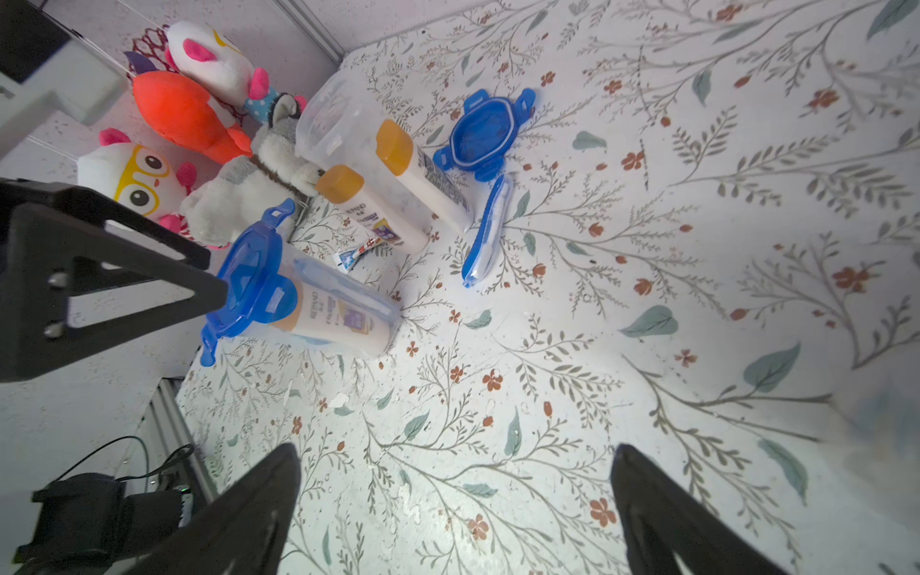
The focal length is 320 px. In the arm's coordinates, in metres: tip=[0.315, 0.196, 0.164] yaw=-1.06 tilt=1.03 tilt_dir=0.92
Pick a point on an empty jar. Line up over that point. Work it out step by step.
Empty jar: pixel (344, 119)
Going straight down, the gripper lands at: (586, 455)
Offset right in the picture ≈ -0.119 m
Offset up in the picture ≈ 0.224 m
Picture right, in the arm's axes = (cos(yaw), sin(yaw)) = (cos(-1.06), sin(-1.06)) = (0.489, -0.872)
Picture up, in the arm's axes = (-sin(yaw), cos(yaw)) = (0.872, 0.489)
Move = offset right * picture right + offset up * picture up = -0.119 * (0.489, -0.872) + 0.224 * (0.872, 0.489) = (0.137, 0.213) m
New position = tip + move = (0.315, 0.196) + (0.137, 0.213) = (0.452, 0.409) m
Distance to move = sqrt(0.137^2 + 0.213^2) = 0.253 m
Already lined up (within 0.02 m)? 0.253 >= 0.02, so no
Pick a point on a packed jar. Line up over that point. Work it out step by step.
Packed jar: pixel (339, 318)
Going straight down, the gripper lands at: (586, 455)
Offset right in the picture ≈ -0.172 m
Offset up in the picture ≈ 0.095 m
Picture right, in the arm's axes = (cos(yaw), sin(yaw)) = (cos(-1.06), sin(-1.06)) = (0.489, -0.872)
Picture up, in the arm's axes = (-sin(yaw), cos(yaw)) = (0.872, 0.489)
Move = offset right * picture right + offset up * picture up = -0.172 * (0.489, -0.872) + 0.095 * (0.872, 0.489) = (-0.001, 0.196) m
New position = tip + move = (0.315, 0.196) + (-0.001, 0.196) = (0.314, 0.392) m
Distance to move = sqrt((-0.001)^2 + 0.196^2) = 0.196 m
Already lined up (within 0.02 m)? 0.196 >= 0.02, so no
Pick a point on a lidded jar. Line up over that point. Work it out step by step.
Lidded jar: pixel (308, 304)
Going straight down, the gripper lands at: (586, 455)
Offset right in the picture ≈ -0.169 m
Offset up in the picture ≈ 0.097 m
Picture right, in the arm's axes = (cos(yaw), sin(yaw)) = (cos(-1.06), sin(-1.06)) = (0.489, -0.872)
Picture up, in the arm's axes = (-sin(yaw), cos(yaw)) = (0.872, 0.489)
Move = offset right * picture right + offset up * picture up = -0.169 * (0.489, -0.872) + 0.097 * (0.872, 0.489) = (0.002, 0.195) m
New position = tip + move = (0.315, 0.196) + (0.002, 0.195) = (0.317, 0.391) m
Distance to move = sqrt(0.002^2 + 0.195^2) = 0.195 m
Already lined up (within 0.02 m)? 0.195 >= 0.02, so no
